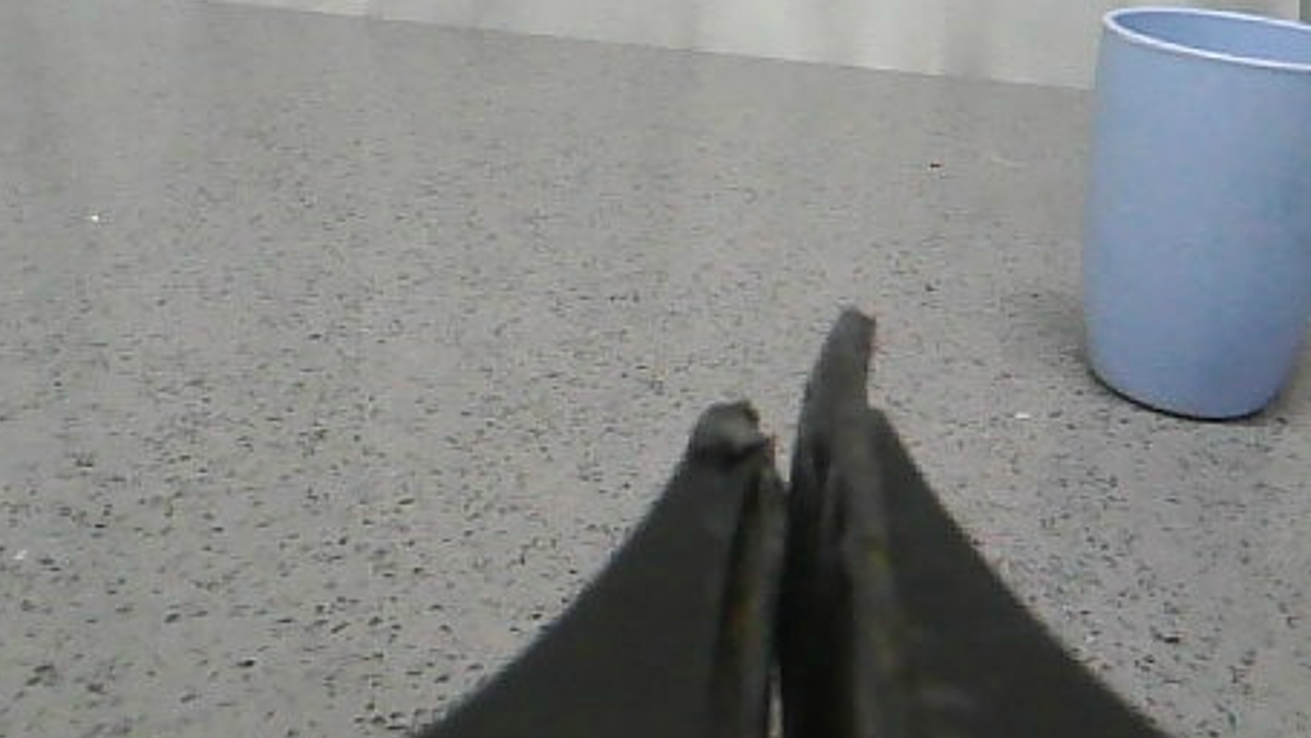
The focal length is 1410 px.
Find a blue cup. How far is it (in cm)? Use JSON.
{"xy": [1231, 209], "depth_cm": 37.2}
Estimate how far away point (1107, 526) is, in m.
0.341
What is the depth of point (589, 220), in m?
0.513
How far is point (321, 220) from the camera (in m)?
0.486
